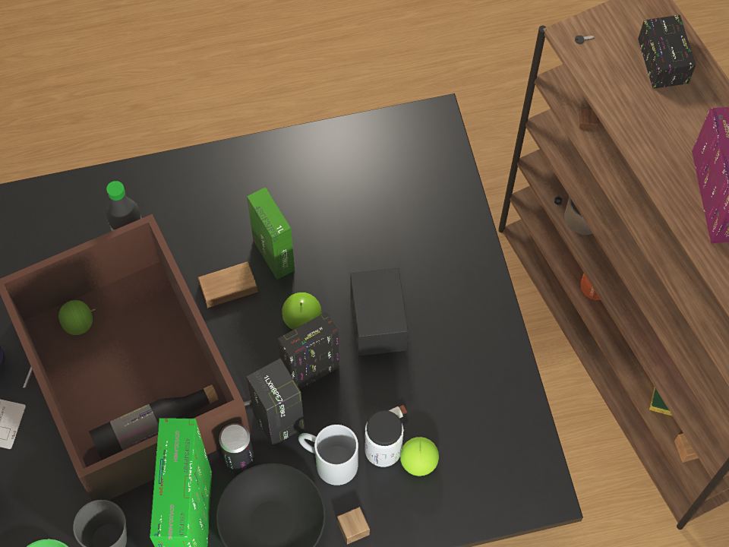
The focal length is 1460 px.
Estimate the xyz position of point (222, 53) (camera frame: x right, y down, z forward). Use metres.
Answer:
(-0.382, -0.589, 3.909)

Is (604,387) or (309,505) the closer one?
(309,505)

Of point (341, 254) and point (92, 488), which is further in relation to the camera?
point (341, 254)

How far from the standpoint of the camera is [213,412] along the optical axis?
2467mm

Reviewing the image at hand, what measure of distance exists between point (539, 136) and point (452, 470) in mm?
902

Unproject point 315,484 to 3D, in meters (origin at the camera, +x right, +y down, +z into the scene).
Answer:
(-0.087, 0.374, 2.591)

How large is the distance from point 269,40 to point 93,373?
151.2 centimetres

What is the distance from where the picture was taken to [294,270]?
2761 millimetres

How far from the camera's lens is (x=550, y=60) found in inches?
153.77

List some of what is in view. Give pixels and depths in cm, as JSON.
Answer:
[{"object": "box", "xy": [310, 350], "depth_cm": 252.9}]

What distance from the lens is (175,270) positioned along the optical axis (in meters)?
2.576

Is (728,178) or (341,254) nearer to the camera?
(728,178)

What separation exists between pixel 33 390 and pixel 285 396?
51.5cm

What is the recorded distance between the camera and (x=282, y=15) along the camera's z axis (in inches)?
155.92

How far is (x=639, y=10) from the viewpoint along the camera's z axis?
2900mm

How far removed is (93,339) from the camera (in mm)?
2701

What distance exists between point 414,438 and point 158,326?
528mm

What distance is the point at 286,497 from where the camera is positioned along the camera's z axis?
8.448 ft
